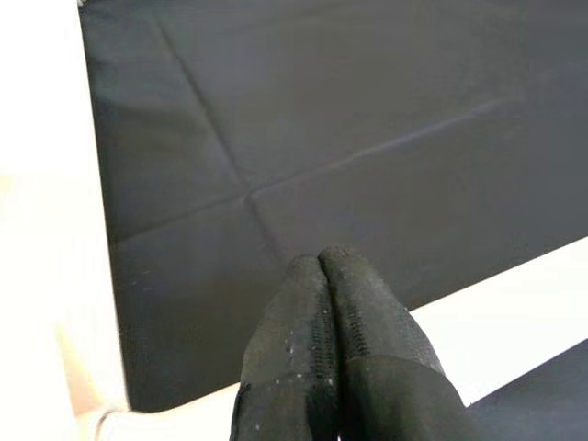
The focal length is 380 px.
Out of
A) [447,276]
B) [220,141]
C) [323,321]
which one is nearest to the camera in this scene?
[323,321]

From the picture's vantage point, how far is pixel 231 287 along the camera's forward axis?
0.244 meters

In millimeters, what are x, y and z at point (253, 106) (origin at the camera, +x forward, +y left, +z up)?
(348, 41, 105)

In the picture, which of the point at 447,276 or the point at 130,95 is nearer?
the point at 447,276

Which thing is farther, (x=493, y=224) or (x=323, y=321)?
(x=493, y=224)

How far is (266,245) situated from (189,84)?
206mm

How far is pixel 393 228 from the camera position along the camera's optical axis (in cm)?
26.3

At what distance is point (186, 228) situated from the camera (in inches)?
10.81

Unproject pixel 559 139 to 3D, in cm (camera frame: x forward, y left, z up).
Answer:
(30.0, -21.1, 6.5)

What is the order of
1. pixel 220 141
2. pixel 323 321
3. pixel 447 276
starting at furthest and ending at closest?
pixel 220 141 > pixel 447 276 > pixel 323 321

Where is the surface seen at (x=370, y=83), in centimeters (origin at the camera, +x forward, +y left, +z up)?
(35.7, -7.0, 13.0)

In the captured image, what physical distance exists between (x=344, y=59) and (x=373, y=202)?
182 millimetres

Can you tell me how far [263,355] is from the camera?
0.213 feet

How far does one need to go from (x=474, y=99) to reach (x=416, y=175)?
108 millimetres

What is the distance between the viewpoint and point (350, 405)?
0.061 m

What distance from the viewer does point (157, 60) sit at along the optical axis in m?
0.396

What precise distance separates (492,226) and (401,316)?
219 millimetres

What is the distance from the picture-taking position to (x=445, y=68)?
359 mm

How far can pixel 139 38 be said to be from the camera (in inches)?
16.58

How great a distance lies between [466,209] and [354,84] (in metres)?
0.165

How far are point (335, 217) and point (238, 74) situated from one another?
19.8cm

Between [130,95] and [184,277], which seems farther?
[130,95]

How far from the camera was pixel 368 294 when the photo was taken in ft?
0.237
